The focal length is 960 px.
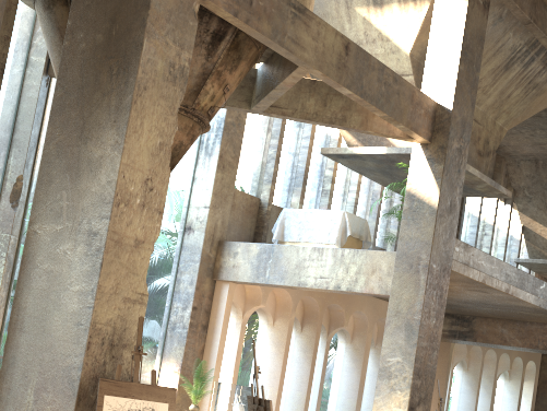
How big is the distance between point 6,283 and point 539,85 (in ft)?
38.6

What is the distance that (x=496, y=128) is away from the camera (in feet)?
66.6

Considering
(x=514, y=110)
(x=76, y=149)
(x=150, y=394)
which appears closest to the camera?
(x=150, y=394)

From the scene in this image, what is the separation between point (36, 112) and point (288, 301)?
6437 mm

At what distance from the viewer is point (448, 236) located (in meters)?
14.8

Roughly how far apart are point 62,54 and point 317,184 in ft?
163

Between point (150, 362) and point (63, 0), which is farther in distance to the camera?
point (150, 362)

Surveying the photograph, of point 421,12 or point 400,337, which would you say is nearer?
point 400,337

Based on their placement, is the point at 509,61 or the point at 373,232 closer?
the point at 509,61

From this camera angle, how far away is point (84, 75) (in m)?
9.21

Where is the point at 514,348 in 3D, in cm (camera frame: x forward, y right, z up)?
(2124, 547, -322)

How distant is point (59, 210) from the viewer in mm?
8986

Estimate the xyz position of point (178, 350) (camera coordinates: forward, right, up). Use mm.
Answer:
(16930, -1666, -2555)

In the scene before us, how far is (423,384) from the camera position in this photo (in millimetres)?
14281

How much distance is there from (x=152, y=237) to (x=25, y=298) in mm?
1288

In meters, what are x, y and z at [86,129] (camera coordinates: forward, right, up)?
(9.02, -1.69, 0.68)

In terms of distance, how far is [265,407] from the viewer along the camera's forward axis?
9.52 metres

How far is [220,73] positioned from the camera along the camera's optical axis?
1242 centimetres

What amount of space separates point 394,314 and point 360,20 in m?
5.95

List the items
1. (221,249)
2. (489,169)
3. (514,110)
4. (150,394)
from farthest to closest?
1. (489,169)
2. (514,110)
3. (221,249)
4. (150,394)

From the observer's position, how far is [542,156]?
25947mm

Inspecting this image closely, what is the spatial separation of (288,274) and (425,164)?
10.4 ft

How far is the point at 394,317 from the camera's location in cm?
1446
